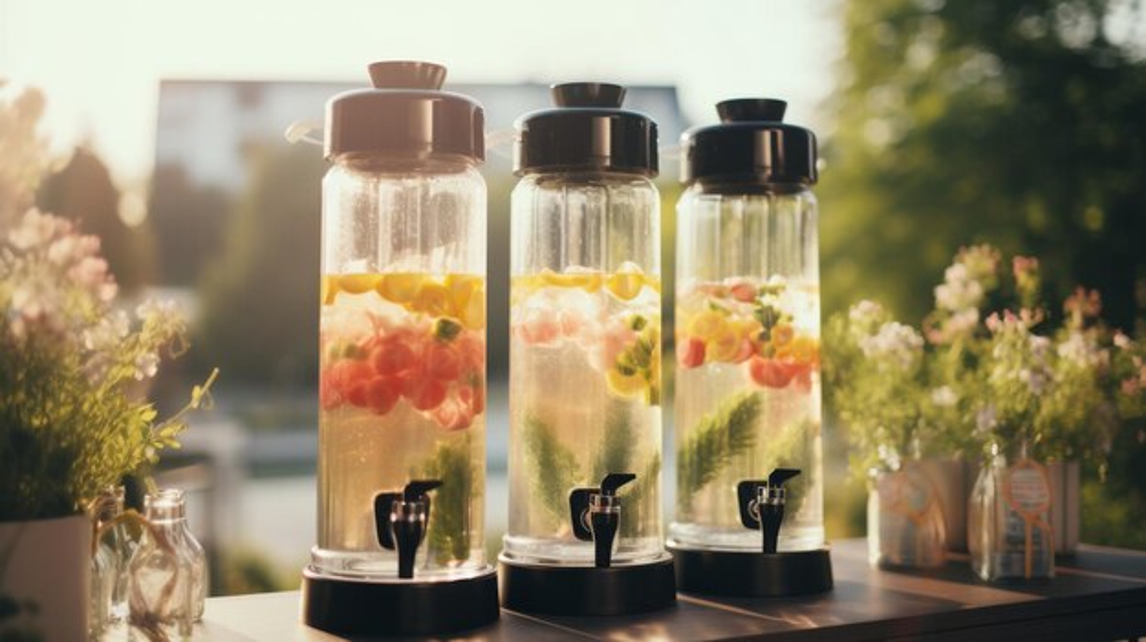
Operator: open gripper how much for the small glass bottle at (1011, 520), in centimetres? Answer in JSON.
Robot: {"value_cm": 8}
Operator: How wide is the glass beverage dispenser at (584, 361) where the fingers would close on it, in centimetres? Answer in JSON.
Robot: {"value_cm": 12}
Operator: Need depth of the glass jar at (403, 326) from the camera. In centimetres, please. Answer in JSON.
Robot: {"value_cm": 158}
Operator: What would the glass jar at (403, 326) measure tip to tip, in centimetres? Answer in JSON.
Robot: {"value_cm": 41}
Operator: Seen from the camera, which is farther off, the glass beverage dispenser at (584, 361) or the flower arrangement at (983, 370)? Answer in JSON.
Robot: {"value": "flower arrangement"}
